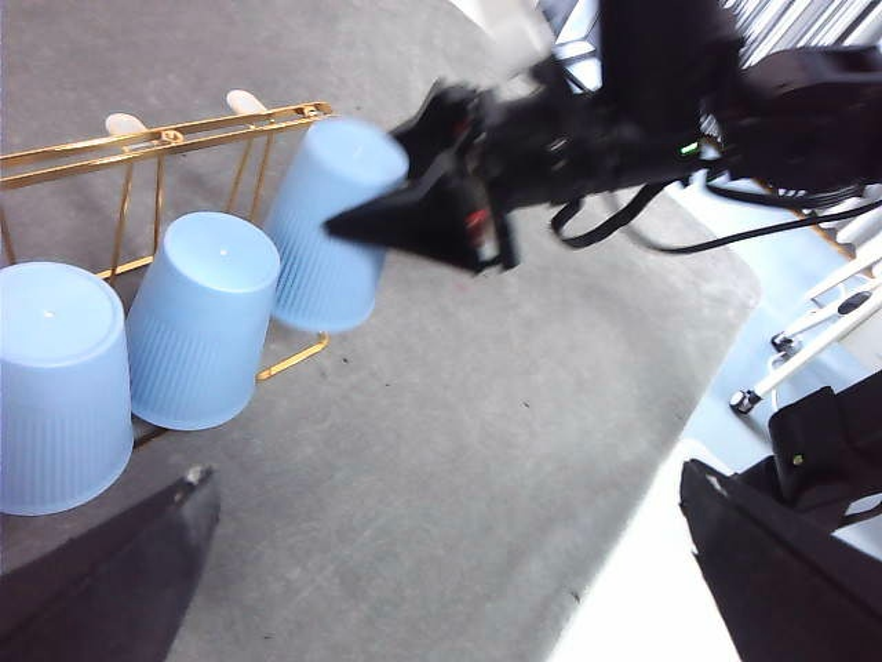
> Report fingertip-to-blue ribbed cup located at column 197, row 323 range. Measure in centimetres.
23.1
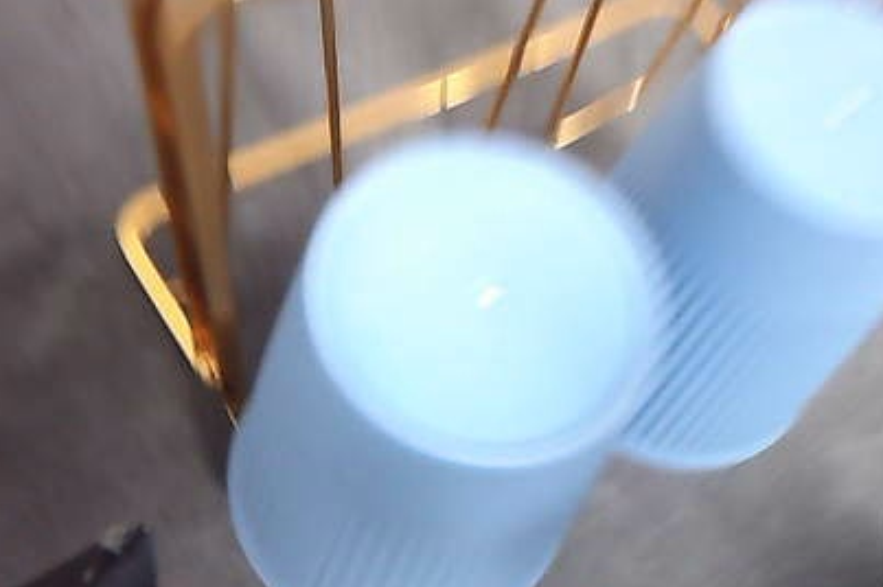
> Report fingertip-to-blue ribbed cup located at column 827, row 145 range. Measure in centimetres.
10.4
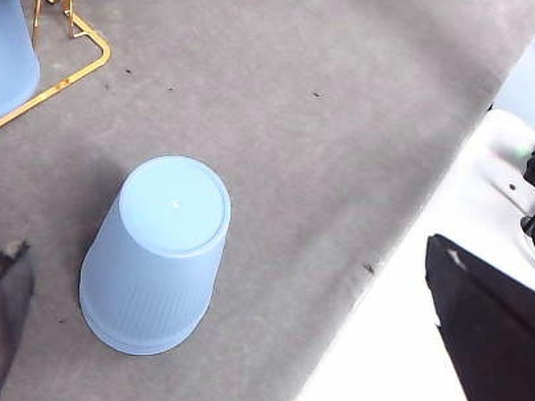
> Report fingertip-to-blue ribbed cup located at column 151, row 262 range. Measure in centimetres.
17.1
